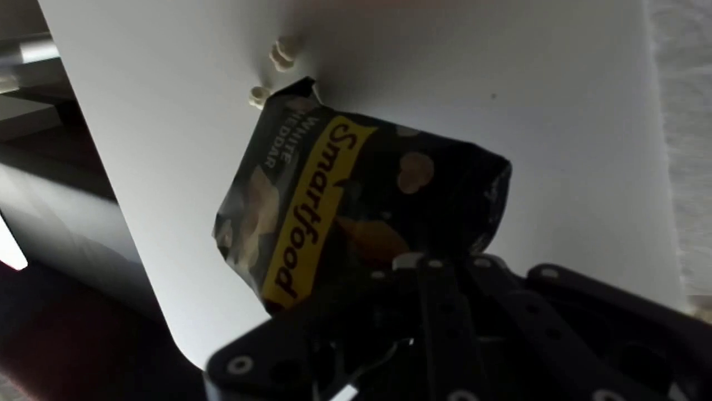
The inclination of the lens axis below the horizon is 48°.
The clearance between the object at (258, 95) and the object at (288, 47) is 4.1cm.
